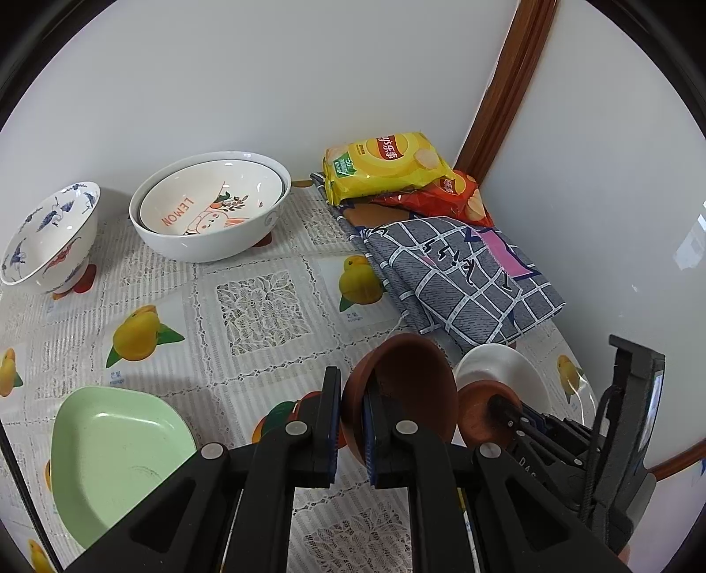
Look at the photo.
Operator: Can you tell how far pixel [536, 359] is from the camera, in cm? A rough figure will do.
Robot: 30 cm from the camera.
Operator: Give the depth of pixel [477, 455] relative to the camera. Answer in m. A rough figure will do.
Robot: 0.06 m from the camera.
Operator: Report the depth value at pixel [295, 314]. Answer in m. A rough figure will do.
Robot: The camera is 0.26 m from pixel [295, 314].
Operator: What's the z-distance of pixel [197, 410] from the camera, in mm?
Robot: That's 186 mm.
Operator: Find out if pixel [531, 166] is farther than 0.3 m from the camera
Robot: yes
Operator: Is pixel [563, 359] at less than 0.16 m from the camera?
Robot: no
